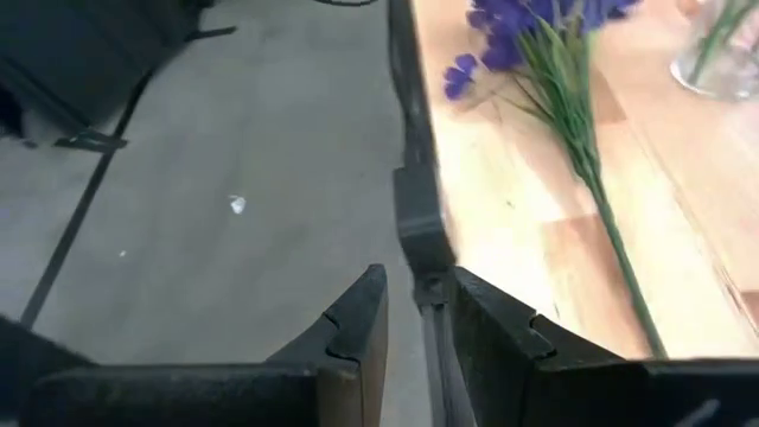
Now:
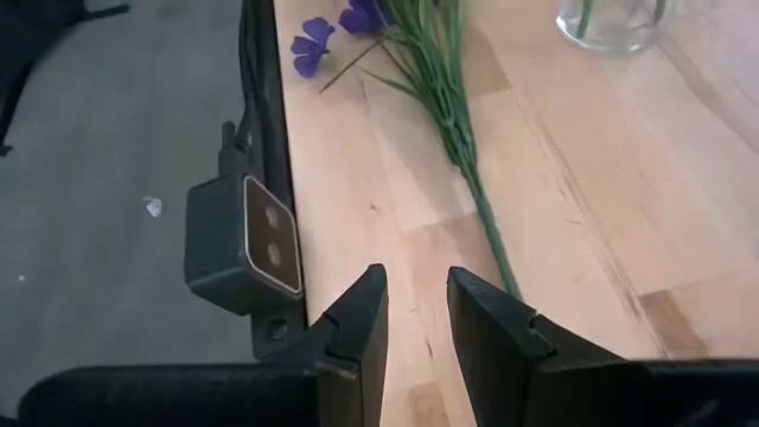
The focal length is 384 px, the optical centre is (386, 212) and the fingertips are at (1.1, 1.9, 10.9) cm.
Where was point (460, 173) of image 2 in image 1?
[584, 182]
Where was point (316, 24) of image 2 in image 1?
[466, 58]
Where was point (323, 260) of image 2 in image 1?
[462, 240]
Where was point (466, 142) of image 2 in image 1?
[592, 160]
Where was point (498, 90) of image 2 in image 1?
[616, 121]
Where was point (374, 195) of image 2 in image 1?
[509, 194]
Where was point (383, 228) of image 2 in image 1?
[517, 220]
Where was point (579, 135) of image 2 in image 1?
[688, 162]
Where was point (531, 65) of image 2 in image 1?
[646, 103]
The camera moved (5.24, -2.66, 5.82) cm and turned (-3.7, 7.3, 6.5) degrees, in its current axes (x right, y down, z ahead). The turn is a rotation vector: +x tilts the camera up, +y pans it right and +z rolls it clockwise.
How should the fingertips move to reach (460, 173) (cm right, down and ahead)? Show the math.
Same point in image 1: (584, 182)
Lens distortion: small
With the camera's turn undone = (584, 182) rotated by (3.7, -7.3, -6.5) degrees = (521, 141)
Shift in x = 521 - 460 = 61 px
Pixels from centre = 521 - 386 = 135 px
Depth = (focal length * move right - pixels from centre * move ahead) / shift = (384 * 5.24 - 135 * 5.82) / 61 = (2012.16 - 785.7) / 61 = 1226.46 / 61 = 20.1 cm
Right of the camera = (x - centre x) * depth / focal length = (460 - 386) * 20.1 / 384 = 3.9 cm
Down from the camera = (y - centre y) * depth / focal length = (173 - 212) * 20.1 / 384 = -2.0 cm
From the fingertips = (right, down, depth) - fingertips = (3.9, -2.0, 20.1) - (1.1, 1.9, 10.9) = (2.8, -3.9, 9.2) cm
Would the fingertips close on that exact spot? no
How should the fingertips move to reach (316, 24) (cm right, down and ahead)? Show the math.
Same point in image 1: (466, 58)
Lens distortion: small
With the camera's turn undone = (466, 58) rotated by (3.7, -7.3, -6.5) degrees = (398, 26)
Shift in x = 398 - 316 = 82 px
Pixels from centre = 398 - 386 = 12 px
Depth = (focal length * move right - pixels from centre * move ahead) / shift = (384 * 5.24 - 12 * 5.82) / 82 = (2012.16 - 69.84) / 82 = 1942.32 / 82 = 23.7 cm
Right of the camera = (x - centre x) * depth / focal length = (316 - 386) * 23.7 / 384 = -4.3 cm
Down from the camera = (y - centre y) * depth / focal length = (24 - 212) * 23.7 / 384 = -11.6 cm
From the fingertips = (right, down, depth) - fingertips = (-4.3, -11.6, 23.7) - (1.1, 1.9, 10.9) = (-5.4, -13.5, 12.8) cm
Would the fingertips close on that exact spot? no
